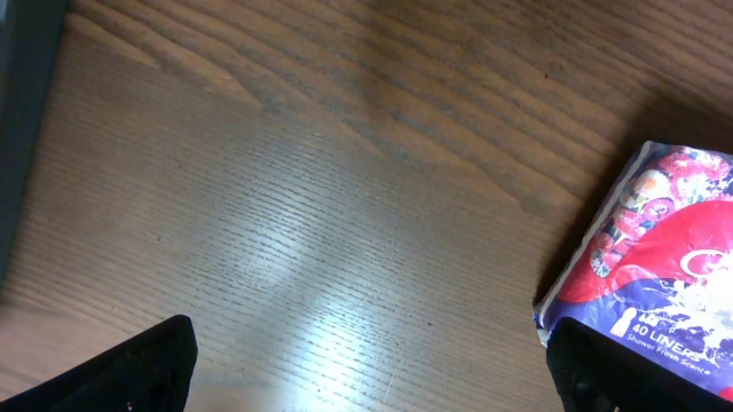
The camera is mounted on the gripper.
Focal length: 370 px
right of the claw: the package? (yes/no)
Answer:
Yes.
How far is the package in front of your fingers, counting only the gripper's forward direction? In inches, please. Tell me briefly.
Answer:
Approx. 3 in.
